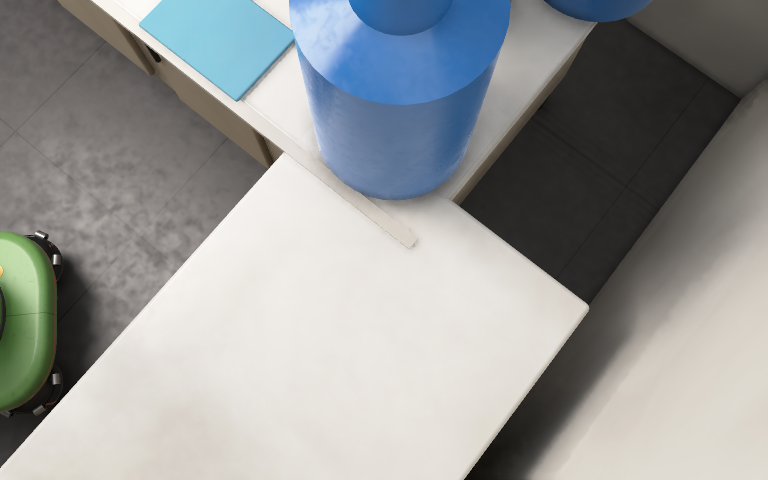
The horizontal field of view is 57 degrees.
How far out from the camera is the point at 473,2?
104.8cm

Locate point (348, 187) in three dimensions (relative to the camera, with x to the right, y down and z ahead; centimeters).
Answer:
(-7.6, -11.2, 150.4)

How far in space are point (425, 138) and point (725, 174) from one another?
42.61 inches

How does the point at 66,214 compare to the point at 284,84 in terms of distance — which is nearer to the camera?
the point at 284,84

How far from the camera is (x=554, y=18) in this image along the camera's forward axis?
1610 mm

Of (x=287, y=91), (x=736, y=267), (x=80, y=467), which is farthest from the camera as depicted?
(x=287, y=91)

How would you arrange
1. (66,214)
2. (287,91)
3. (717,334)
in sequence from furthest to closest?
(66,214)
(287,91)
(717,334)

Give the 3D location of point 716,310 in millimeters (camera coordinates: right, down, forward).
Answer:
(549, 116, 1160)

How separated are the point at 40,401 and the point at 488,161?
154.9cm

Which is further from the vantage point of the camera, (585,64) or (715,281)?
(585,64)

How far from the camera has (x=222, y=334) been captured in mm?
1431

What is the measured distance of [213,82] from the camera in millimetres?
1552

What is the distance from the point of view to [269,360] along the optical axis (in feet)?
4.656

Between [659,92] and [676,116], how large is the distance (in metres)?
0.107

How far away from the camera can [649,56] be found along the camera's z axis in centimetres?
258.3

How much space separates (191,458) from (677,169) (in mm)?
1916

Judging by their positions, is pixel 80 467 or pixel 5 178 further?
pixel 5 178

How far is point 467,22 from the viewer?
1.040 m

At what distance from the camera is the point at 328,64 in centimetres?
104.2

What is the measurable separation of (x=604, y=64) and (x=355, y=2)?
1800 mm

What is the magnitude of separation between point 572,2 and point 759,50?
1.108 m

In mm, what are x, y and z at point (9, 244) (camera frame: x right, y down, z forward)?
(-1133, 14, 2126)

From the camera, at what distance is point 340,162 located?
1382mm
